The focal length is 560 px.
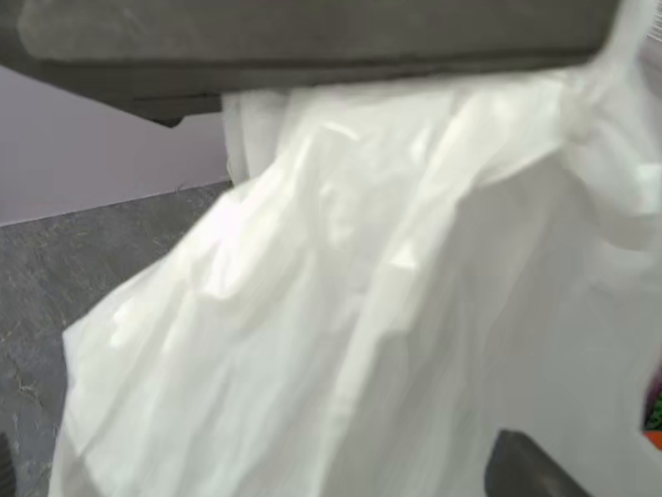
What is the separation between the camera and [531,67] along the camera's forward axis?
77 mm

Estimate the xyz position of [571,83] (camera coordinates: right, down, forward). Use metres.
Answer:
(0.031, -0.021, 0.077)

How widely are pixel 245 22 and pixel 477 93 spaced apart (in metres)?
0.033

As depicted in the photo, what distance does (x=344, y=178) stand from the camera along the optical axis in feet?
0.264

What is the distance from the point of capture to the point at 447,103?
78 millimetres

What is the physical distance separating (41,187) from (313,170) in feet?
2.065

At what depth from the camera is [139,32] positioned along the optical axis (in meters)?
0.069

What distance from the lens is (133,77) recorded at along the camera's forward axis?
0.240 feet

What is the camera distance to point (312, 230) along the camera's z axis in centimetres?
8.2

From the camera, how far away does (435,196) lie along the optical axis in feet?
0.255

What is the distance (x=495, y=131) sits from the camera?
0.251 ft

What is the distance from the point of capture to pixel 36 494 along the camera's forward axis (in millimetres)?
408

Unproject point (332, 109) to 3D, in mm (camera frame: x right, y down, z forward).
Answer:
(0, -19, 80)

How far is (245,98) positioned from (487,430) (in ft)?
0.212

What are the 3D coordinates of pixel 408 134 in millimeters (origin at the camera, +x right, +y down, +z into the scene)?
(10, -15, 79)
